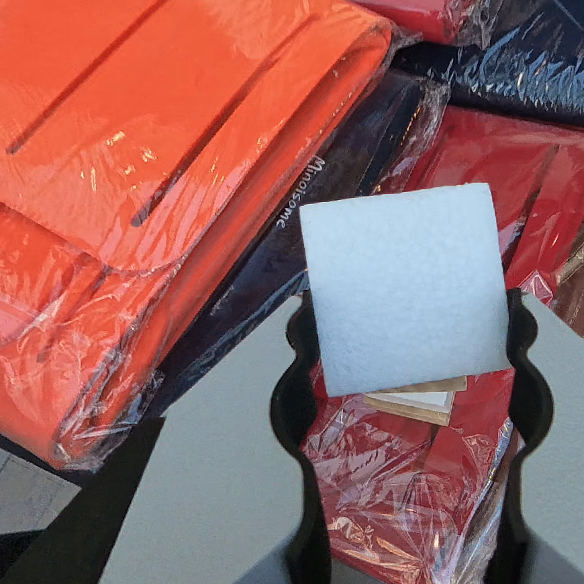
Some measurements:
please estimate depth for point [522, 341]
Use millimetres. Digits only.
109
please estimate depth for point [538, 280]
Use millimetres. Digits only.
340
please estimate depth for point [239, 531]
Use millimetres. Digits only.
73
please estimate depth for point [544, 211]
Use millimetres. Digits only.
361
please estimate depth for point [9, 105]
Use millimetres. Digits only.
382
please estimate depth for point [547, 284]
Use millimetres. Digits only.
338
